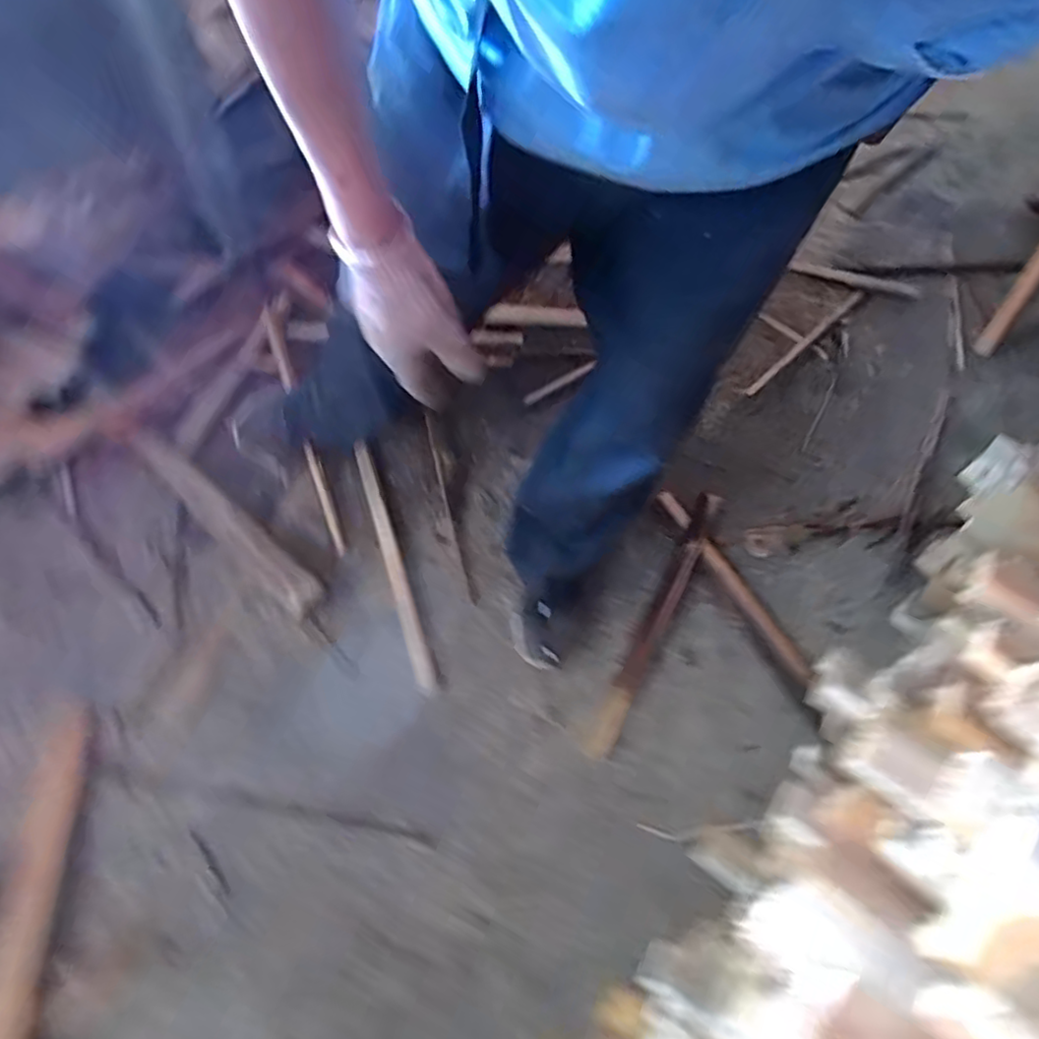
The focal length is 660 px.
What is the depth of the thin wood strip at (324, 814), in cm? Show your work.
Edge pixels: (214, 793), (435, 839)
Physical span: about 31.0 cm
Span in pixels = sqrt((435 - 214)^2 + (839 - 793)^2) = 226 px
Depth = focal length * physical span / span in pixels = 660 * 31.0 / 226 = 90.5 cm
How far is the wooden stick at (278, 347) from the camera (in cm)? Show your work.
Edge pixels: (267, 306), (290, 389)
Physical span: about 16.9 cm
Span in pixels = sqrt((290 - 267)^2 + (389 - 306)^2) = 86 px
Depth = focal length * physical span / span in pixels = 660 * 16.9 / 86 = 129.7 cm
